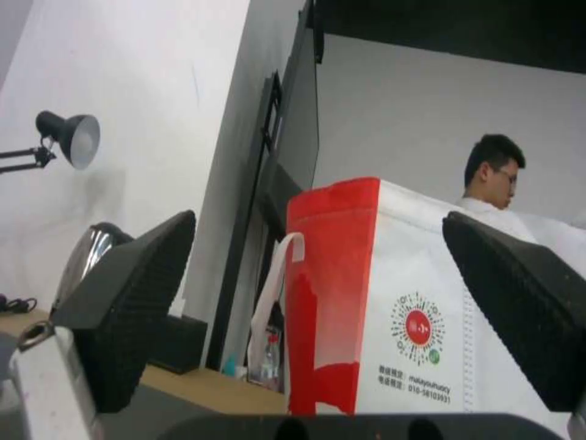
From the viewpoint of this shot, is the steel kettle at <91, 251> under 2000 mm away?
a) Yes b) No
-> a
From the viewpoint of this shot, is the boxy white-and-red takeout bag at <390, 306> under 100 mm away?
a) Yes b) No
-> b
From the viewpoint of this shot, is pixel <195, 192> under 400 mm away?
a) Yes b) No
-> b
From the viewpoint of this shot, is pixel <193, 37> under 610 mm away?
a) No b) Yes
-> a
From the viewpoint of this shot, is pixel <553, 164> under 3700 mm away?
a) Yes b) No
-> a
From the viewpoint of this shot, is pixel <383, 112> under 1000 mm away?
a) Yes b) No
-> b
